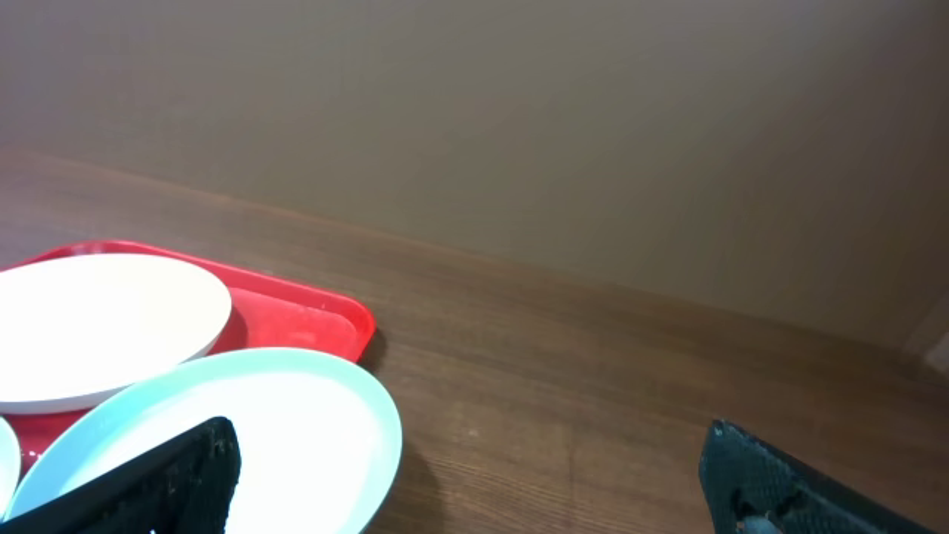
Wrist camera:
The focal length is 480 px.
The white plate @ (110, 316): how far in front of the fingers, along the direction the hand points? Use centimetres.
24.3 cm.

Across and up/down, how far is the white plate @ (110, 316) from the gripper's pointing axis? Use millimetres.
Left 278 mm, then down 117 mm.

